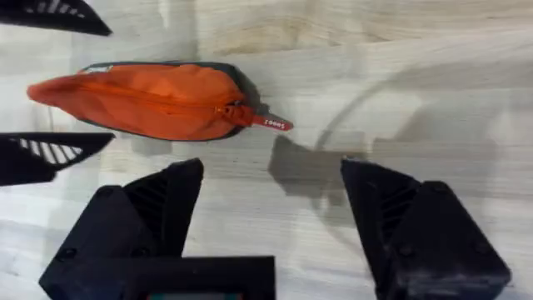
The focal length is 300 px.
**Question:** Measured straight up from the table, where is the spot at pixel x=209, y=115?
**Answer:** 67 millimetres

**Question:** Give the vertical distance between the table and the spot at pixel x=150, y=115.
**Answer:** 83 millimetres

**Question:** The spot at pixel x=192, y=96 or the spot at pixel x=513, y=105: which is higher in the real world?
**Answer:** The spot at pixel x=192, y=96

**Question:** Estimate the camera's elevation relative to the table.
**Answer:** 299 millimetres

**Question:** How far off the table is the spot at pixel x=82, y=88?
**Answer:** 97 millimetres

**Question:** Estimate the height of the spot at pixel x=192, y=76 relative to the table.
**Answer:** 64 millimetres

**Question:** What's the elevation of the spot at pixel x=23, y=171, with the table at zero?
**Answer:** 148 millimetres

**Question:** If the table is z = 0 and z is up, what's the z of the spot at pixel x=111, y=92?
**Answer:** 94 millimetres

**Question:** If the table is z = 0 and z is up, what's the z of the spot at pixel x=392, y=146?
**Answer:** 0 millimetres

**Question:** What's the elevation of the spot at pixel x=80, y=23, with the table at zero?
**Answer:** 97 millimetres

